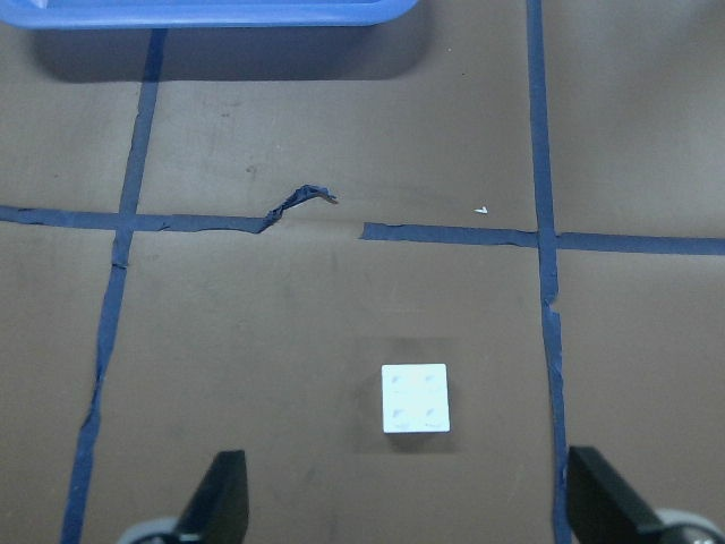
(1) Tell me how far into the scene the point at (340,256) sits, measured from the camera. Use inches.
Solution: around 11.6 in
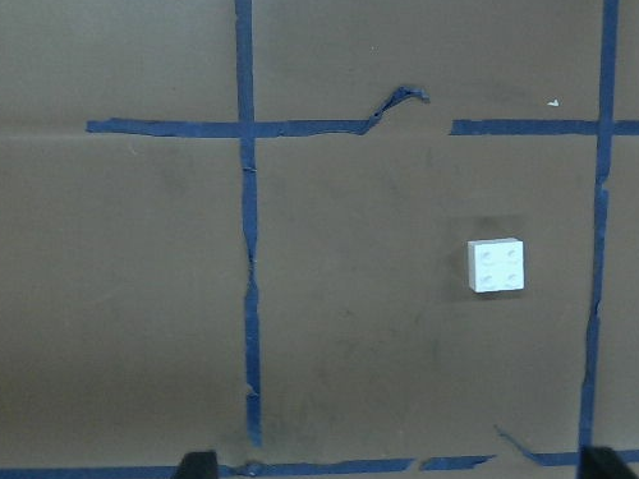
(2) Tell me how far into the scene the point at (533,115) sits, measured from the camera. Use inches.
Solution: around 15.2 in
